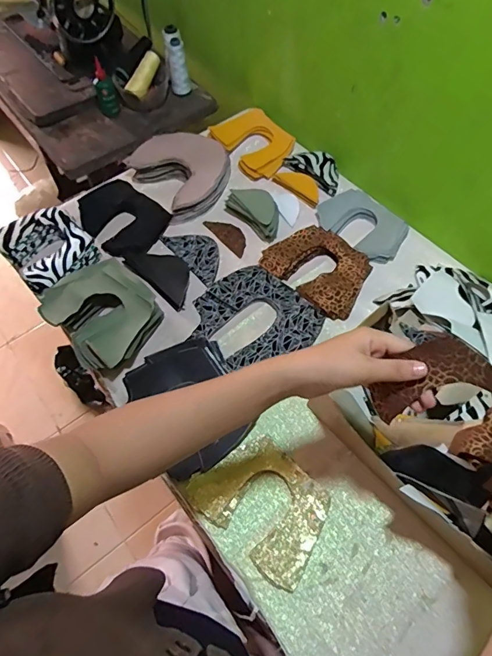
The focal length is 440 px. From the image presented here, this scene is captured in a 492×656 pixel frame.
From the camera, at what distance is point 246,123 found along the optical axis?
36.08 inches

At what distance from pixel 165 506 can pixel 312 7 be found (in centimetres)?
119.2

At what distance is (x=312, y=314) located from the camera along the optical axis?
2.274 feet

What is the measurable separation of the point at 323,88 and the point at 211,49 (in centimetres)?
33.0

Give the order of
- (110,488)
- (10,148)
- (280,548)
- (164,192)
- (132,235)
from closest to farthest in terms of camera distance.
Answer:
(110,488) < (280,548) < (132,235) < (164,192) < (10,148)

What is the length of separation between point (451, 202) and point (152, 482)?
3.326 feet

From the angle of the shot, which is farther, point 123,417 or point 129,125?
point 129,125

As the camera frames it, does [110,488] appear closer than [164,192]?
Yes

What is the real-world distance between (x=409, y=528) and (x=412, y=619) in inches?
3.83

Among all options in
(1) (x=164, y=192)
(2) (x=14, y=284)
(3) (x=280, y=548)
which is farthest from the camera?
(2) (x=14, y=284)

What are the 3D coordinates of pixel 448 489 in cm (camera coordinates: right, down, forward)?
(22.7, 18.1, 49.2)

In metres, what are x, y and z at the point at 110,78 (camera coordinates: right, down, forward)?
(-0.289, -0.535, 0.938)

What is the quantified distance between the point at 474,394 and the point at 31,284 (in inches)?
26.78

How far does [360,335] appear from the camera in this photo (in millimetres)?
385

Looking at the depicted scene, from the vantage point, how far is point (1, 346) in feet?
4.985

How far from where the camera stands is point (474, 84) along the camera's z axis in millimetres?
591

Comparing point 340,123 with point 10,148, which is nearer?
point 340,123

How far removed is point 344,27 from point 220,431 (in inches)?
25.84

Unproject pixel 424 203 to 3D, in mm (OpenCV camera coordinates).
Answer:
(314, -218, 770)

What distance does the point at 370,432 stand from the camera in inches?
21.72

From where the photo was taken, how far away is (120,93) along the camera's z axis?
0.959m

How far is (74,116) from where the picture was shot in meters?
0.977

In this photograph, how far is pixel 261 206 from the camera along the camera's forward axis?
0.781 meters
